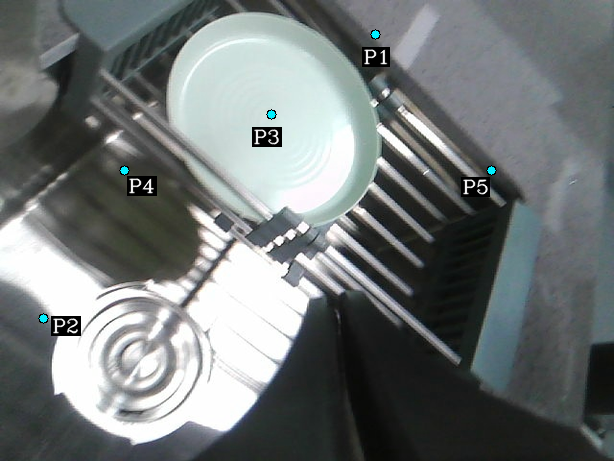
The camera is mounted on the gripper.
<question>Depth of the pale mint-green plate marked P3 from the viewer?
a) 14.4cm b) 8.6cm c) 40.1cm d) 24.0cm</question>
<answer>c</answer>
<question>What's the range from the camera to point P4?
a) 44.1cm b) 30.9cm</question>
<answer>a</answer>
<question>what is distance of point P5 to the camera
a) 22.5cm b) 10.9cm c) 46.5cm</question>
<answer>c</answer>
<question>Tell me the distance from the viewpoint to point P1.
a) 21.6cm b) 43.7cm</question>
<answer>b</answer>
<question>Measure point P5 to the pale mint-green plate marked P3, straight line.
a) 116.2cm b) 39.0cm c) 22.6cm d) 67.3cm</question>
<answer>c</answer>
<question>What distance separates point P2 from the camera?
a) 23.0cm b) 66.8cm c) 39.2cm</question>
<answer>c</answer>
